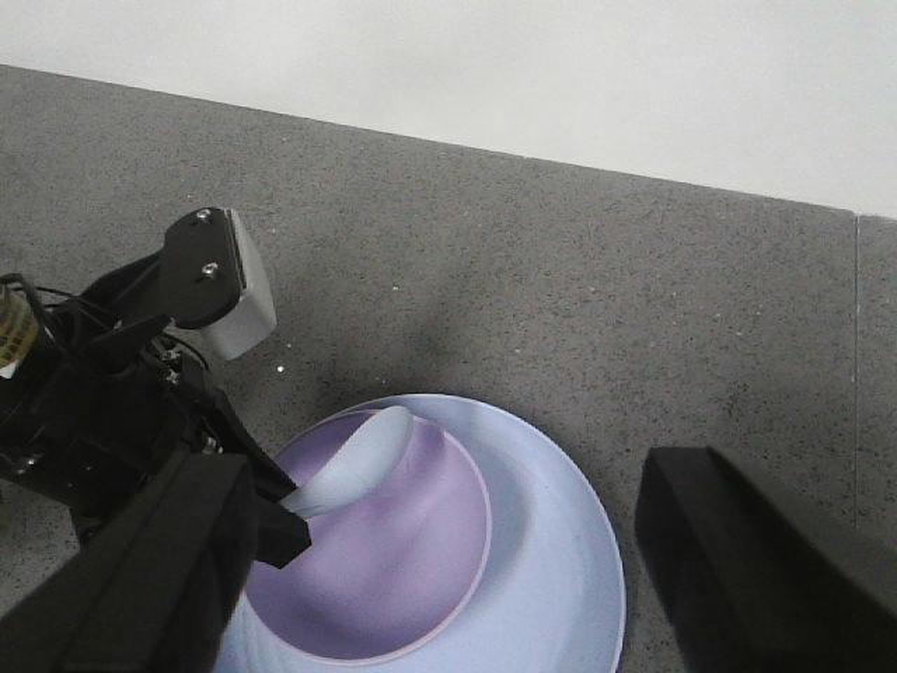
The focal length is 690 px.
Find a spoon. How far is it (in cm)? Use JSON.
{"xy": [366, 459], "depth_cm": 34.9}
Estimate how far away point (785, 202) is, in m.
0.58
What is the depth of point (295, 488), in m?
0.35
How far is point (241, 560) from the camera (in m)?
0.10
